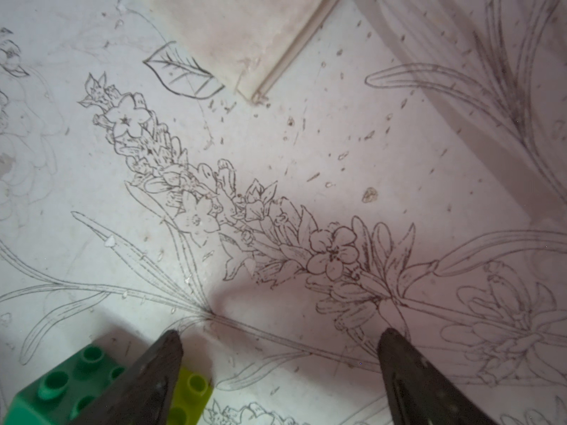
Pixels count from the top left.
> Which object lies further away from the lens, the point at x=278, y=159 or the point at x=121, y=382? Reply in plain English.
The point at x=278, y=159 sits farther back.
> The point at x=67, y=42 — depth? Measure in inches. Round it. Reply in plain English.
Approximately 4 inches.
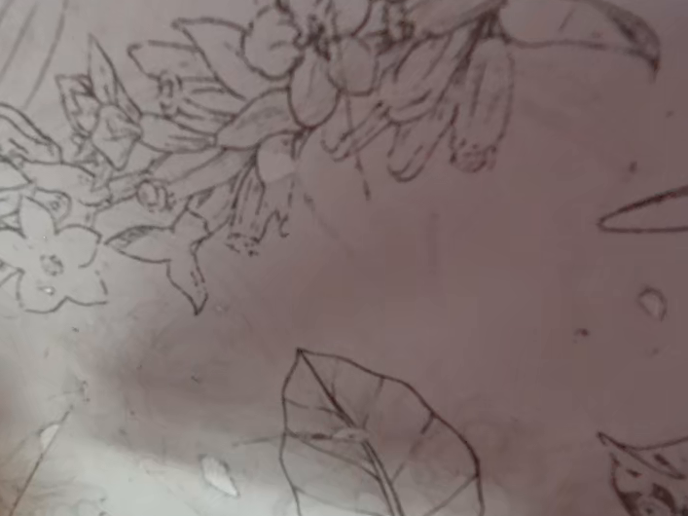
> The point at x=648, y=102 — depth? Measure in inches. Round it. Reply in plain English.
Approximately 4 inches.
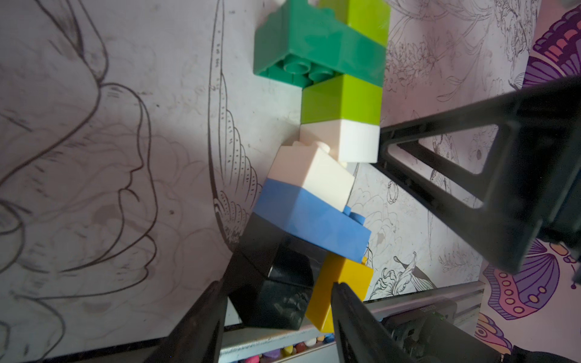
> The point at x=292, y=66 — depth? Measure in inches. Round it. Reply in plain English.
Approximately 3 inches.
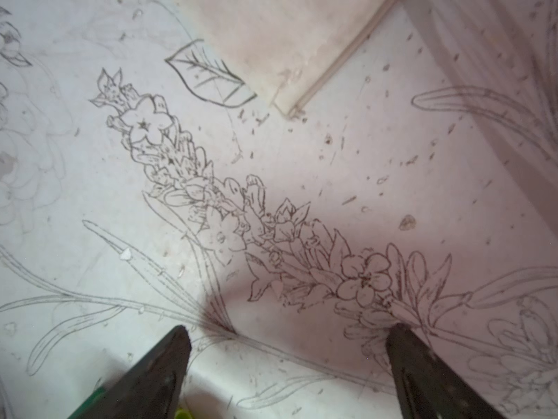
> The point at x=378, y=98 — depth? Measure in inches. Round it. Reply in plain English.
Approximately 3 inches.
